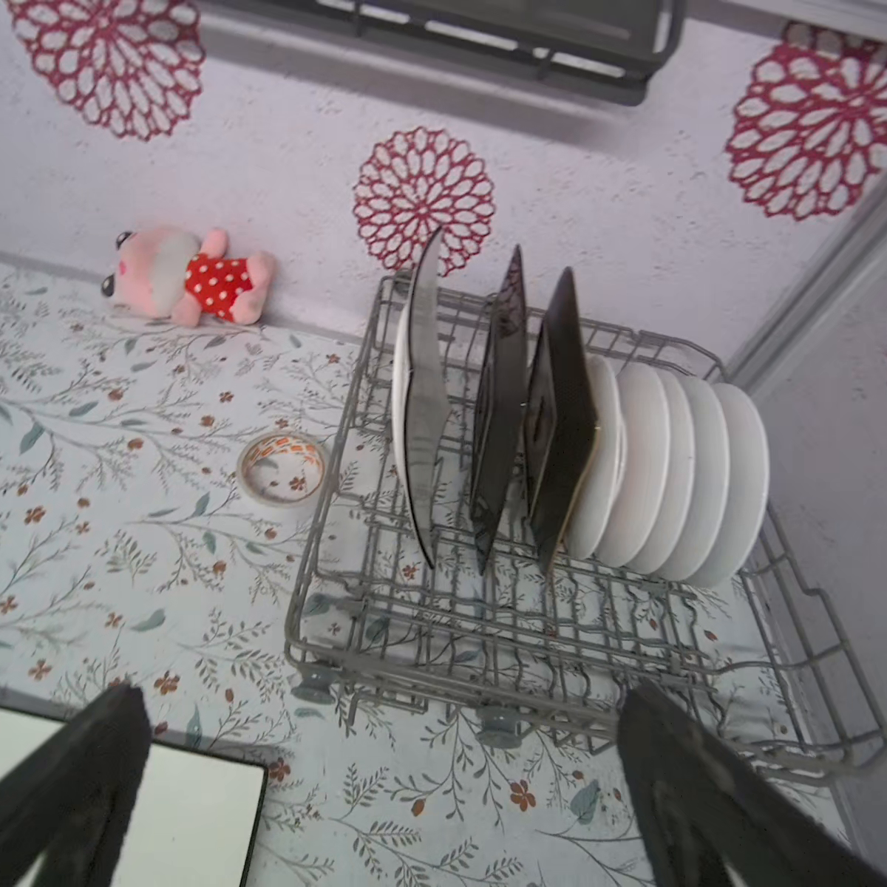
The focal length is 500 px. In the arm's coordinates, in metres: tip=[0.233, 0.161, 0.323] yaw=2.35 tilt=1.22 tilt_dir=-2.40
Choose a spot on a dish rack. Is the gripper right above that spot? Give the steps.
Dish rack: pixel (565, 622)
Going straight down, the gripper lands at: (330, 865)
Offset right in the image: about 0.203 m
Offset up in the image: about 0.161 m
Image right, in the arm's axes = (cos(yaw), sin(yaw)) = (cos(2.35), sin(2.35)) = (-0.703, 0.711)
Image up, in the arm's axes = (-sin(yaw), cos(yaw)) = (-0.711, -0.703)
Move = offset right * image right + offset up * image up = 0.203 * (-0.703, 0.711) + 0.161 * (-0.711, -0.703) = (-0.257, 0.031) m
Goal = tip + move = (0.233, 0.161) + (-0.257, 0.031) = (-0.024, 0.192) m
Distance to move = sqrt((-0.257)^2 + 0.031^2) = 0.259 m
Lined up (within 0.02 m)? 0.259 >= 0.02, so no
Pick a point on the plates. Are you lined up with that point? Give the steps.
Plates: pixel (656, 474)
Going straight down, the gripper lands at: (330, 865)
Offset right in the image: about 0.233 m
Offset up in the image: about 0.210 m
Image right, in the arm's axes = (cos(yaw), sin(yaw)) = (cos(2.35), sin(2.35)) = (-0.703, 0.711)
Image up, in the arm's axes = (-sin(yaw), cos(yaw)) = (-0.711, -0.703)
Move = offset right * image right + offset up * image up = 0.233 * (-0.703, 0.711) + 0.210 * (-0.711, -0.703) = (-0.313, 0.018) m
Goal = tip + move = (0.233, 0.161) + (-0.313, 0.018) = (-0.080, 0.179) m
Distance to move = sqrt((-0.313)^2 + 0.018^2) = 0.314 m
Lined up (within 0.02 m)? 0.314 >= 0.02, so no
